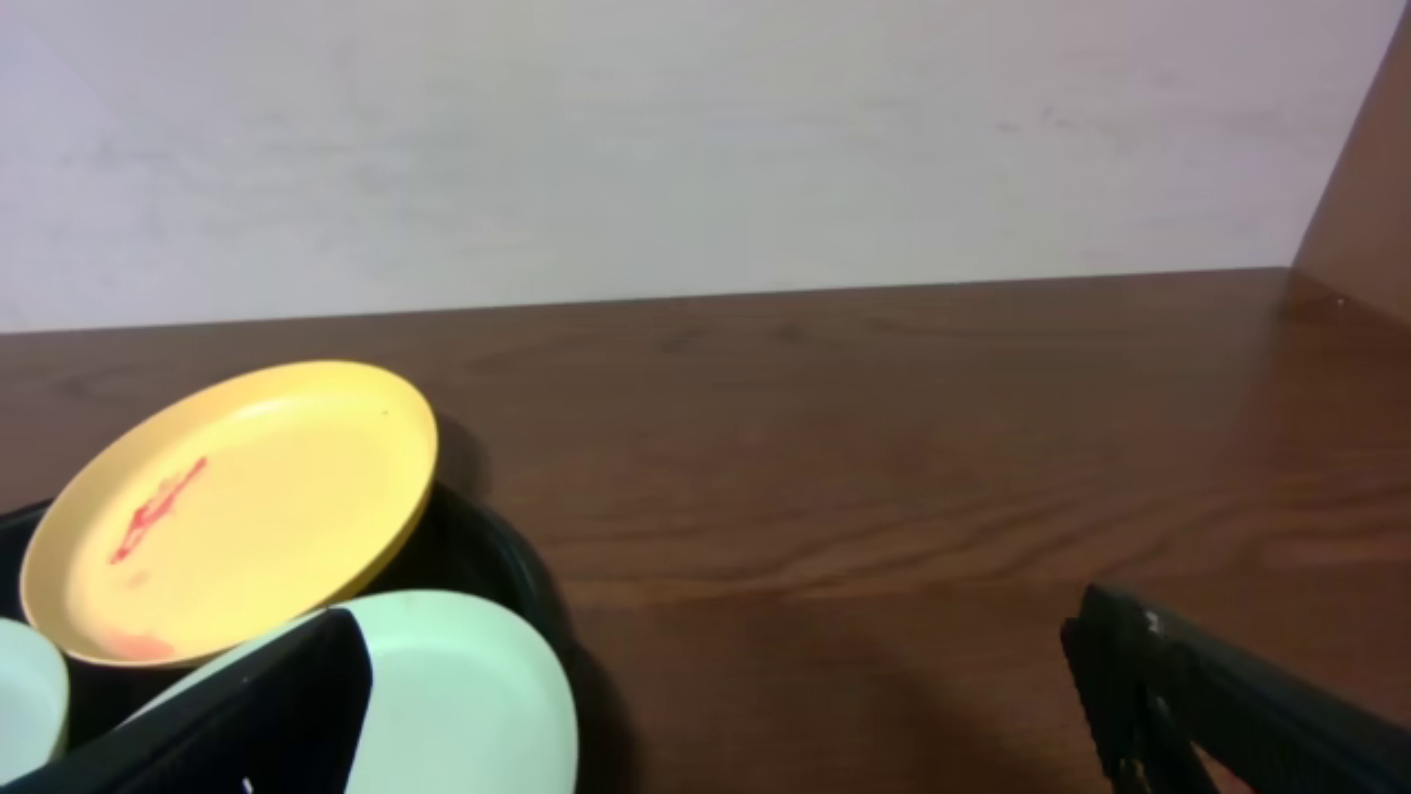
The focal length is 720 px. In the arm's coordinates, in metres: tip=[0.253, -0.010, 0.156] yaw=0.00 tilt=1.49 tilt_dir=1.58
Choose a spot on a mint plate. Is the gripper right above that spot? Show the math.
Mint plate: pixel (461, 706)
Where the gripper would land: below the image
Offset right in the image ≈ -0.093 m
Offset up in the image ≈ 0.104 m
Image right, in the arm's axes = (cos(yaw), sin(yaw)) = (cos(0.00), sin(0.00)) = (1.000, 0.000)
Image up, in the arm's axes = (-sin(yaw), cos(yaw)) = (0.000, 1.000)
Move = offset right × image right + offset up × image up = -0.093 × (1.000, 0.000) + 0.104 × (0.000, 1.000) = (-0.093, 0.104) m
New position = tip + move = (0.253, -0.010) + (-0.093, 0.104) = (0.160, 0.094) m
Distance to move = √((-0.093)² + 0.104²) = 0.140 m
Lined up (within 0.02 m)? 0.140 ≥ 0.02, so no
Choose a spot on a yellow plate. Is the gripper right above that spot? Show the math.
Yellow plate: pixel (243, 508)
Where the gripper would land: below the image
Offset right in the image ≈ -0.238 m
Offset up in the image ≈ 0.216 m
Image right, in the arm's axes = (cos(yaw), sin(yaw)) = (cos(0.00), sin(0.00)) = (1.000, 0.000)
Image up, in the arm's axes = (-sin(yaw), cos(yaw)) = (0.000, 1.000)
Move = offset right × image right + offset up × image up = -0.238 × (1.000, 0.000) + 0.216 × (0.000, 1.000) = (-0.238, 0.216) m
New position = tip + move = (0.253, -0.010) + (-0.238, 0.216) = (0.015, 0.206) m
Distance to move = √((-0.238)² + 0.216²) = 0.321 m
Lined up (within 0.02 m)? 0.321 ≥ 0.02, so no
